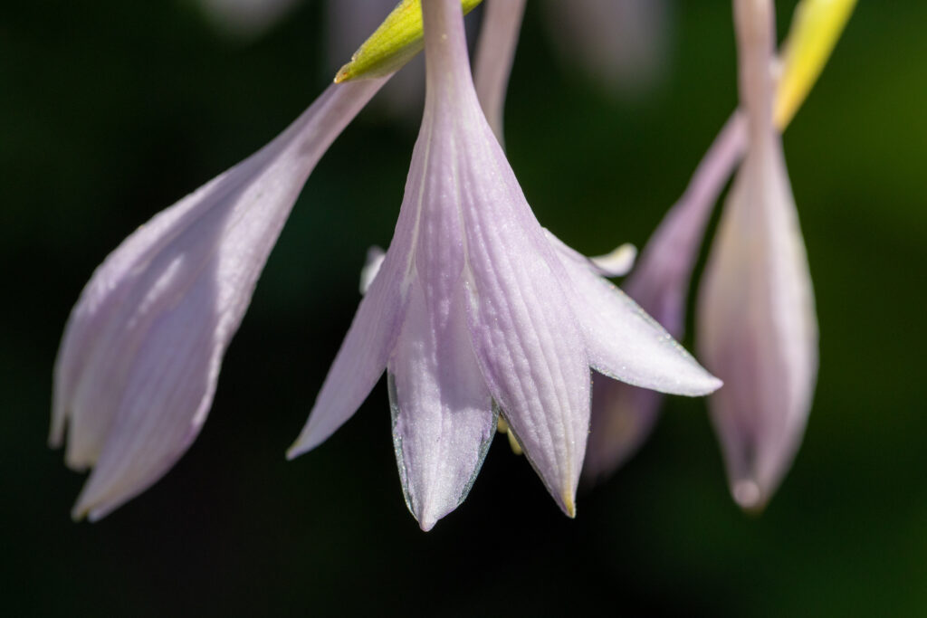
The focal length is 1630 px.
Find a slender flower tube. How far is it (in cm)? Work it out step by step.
Position in the image: (176, 311)
Opposite edges: (75, 515), (331, 85)
Apparent span = sqrt((331 - 75)^2 + (515 - 85)^2) = 500 px
Physical span: about 4.2 cm
Depth = focal length * physical span / apparent span = 1630 * 4.2 / 500 = 13.7 cm
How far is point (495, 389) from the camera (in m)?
0.122
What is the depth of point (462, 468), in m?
0.122
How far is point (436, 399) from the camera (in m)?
0.123
